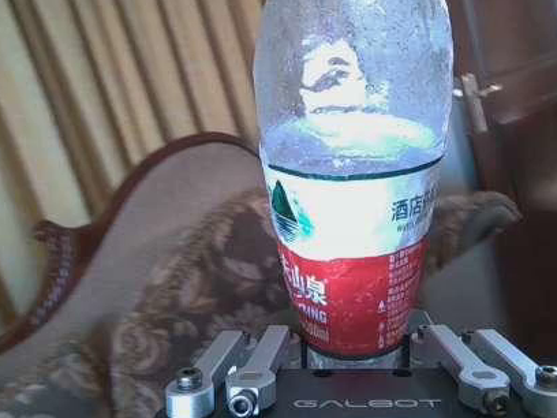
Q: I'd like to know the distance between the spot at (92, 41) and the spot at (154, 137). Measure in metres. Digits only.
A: 0.45
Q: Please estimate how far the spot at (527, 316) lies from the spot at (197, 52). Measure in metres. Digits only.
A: 2.19
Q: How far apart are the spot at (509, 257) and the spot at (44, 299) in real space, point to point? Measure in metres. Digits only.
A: 1.33
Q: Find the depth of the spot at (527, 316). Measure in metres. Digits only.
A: 0.58
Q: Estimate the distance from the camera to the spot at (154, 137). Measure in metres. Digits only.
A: 2.37
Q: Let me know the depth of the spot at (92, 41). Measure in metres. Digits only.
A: 2.25
